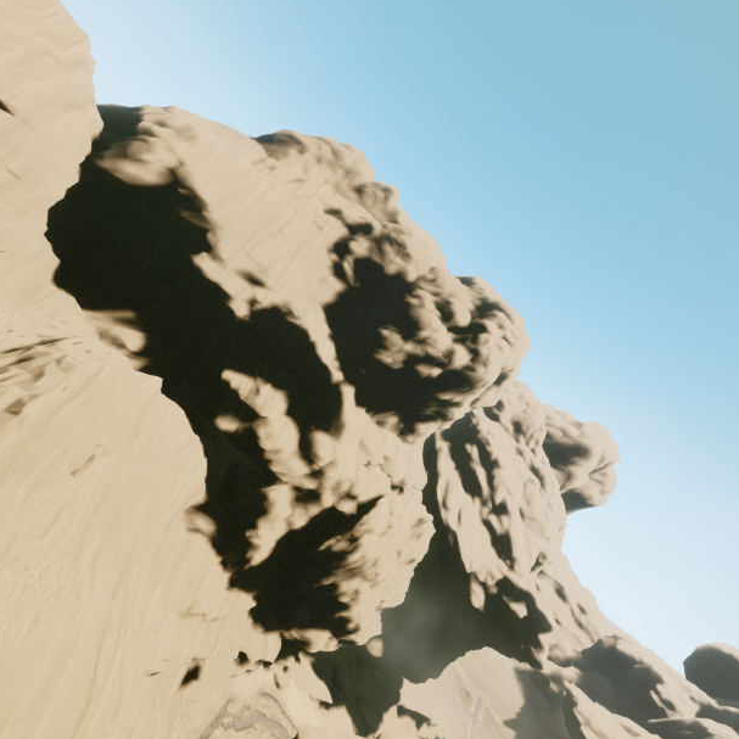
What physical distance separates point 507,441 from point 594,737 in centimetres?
3418

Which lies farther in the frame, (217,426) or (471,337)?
(471,337)

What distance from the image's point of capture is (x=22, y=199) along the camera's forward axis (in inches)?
835

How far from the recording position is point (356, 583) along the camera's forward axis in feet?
99.6

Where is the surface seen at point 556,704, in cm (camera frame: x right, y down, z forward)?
(3236, 5775, 6654)

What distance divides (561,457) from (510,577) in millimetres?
34830

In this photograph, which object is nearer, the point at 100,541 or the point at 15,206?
the point at 100,541

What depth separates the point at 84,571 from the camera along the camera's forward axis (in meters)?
14.0

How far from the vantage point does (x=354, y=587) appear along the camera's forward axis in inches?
1198

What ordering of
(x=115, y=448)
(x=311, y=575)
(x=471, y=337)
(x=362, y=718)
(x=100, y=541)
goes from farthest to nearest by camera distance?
(x=362, y=718) > (x=471, y=337) > (x=311, y=575) > (x=115, y=448) > (x=100, y=541)

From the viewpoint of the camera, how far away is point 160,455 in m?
21.8

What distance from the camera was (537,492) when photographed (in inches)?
2145

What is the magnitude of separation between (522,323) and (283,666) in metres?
40.5

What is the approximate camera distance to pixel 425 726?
46.8 metres

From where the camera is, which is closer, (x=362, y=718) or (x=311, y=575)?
(x=311, y=575)

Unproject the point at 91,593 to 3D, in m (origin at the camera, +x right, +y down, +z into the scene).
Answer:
(-9.76, 7.89, 13.47)

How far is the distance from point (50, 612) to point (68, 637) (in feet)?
3.08

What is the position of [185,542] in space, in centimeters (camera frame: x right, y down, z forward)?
(-1166, 1097, 2441)

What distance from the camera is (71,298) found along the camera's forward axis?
2558cm

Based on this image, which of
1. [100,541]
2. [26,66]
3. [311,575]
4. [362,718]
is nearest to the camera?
[100,541]

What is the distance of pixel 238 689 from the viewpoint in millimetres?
26997

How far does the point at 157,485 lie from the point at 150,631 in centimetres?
722

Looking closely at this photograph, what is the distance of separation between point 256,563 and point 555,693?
71.6 m
